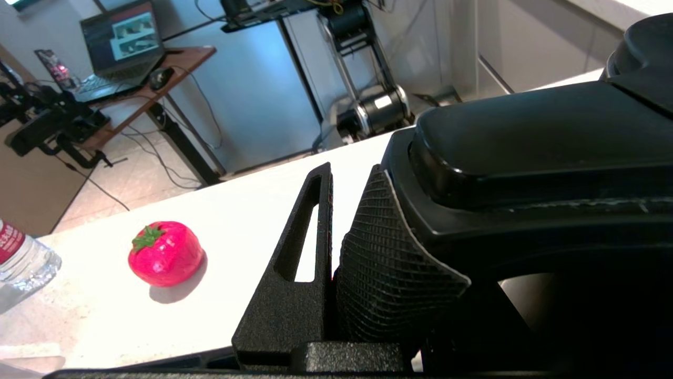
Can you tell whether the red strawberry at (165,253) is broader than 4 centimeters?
Yep

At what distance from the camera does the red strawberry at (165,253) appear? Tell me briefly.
The red strawberry at (165,253) appears at a camera distance of 37.4 centimeters.

